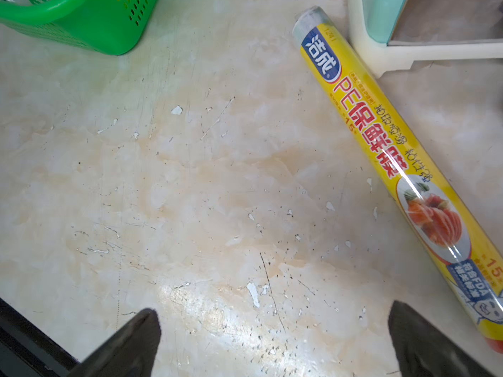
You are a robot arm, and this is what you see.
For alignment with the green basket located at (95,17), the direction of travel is left.
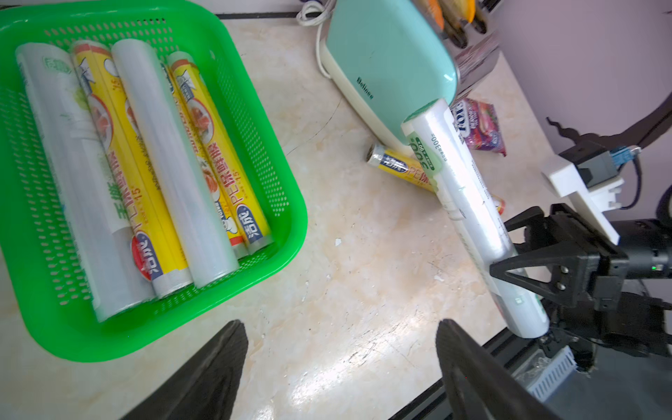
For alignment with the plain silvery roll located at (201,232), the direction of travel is left.
